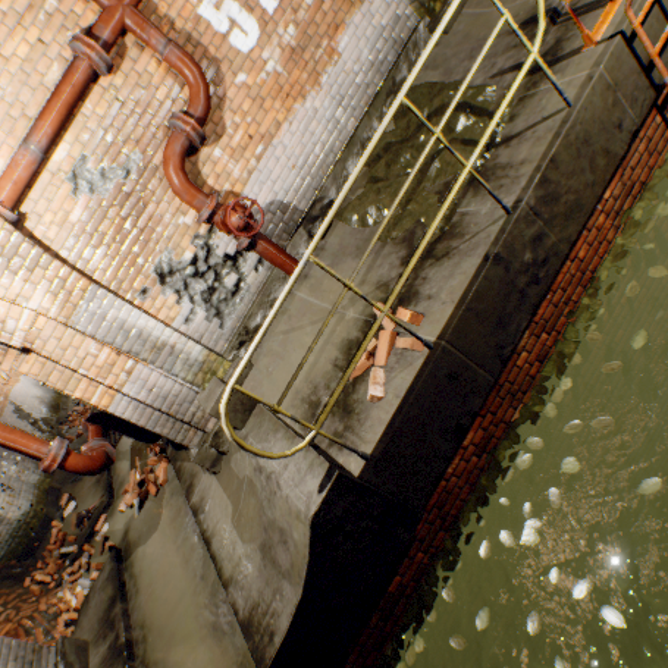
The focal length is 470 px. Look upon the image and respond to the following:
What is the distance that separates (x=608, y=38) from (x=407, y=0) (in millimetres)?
2501

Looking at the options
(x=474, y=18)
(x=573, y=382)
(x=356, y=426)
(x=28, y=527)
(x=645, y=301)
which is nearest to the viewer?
(x=356, y=426)

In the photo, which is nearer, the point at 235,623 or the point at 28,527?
the point at 235,623

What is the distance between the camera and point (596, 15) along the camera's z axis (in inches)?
175

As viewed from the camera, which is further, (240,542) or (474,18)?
(474,18)

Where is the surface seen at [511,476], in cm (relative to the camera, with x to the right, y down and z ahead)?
(161, 133, 449)

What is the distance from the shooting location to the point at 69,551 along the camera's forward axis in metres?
8.42

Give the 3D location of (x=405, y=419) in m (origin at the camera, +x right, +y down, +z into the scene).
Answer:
(0.54, 0.67, 3.69)

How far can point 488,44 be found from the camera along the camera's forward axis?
3.59 m

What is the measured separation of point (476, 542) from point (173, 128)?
488 cm

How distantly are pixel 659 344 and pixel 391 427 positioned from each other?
333 centimetres

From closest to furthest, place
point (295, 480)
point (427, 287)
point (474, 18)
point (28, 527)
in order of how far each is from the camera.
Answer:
1. point (295, 480)
2. point (427, 287)
3. point (474, 18)
4. point (28, 527)

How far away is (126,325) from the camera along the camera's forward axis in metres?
4.54

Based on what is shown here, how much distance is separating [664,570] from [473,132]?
533cm

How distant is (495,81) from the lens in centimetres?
494

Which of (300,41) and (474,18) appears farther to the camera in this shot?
(474,18)

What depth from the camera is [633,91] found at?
14.0 feet

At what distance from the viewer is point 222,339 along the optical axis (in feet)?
17.2

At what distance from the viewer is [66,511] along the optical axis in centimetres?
908

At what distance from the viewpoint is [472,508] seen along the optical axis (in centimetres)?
420

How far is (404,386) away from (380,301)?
995 mm

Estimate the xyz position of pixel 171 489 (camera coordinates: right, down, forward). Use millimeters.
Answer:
(-2463, 2342, 6724)

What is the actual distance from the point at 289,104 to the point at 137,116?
1.64 m
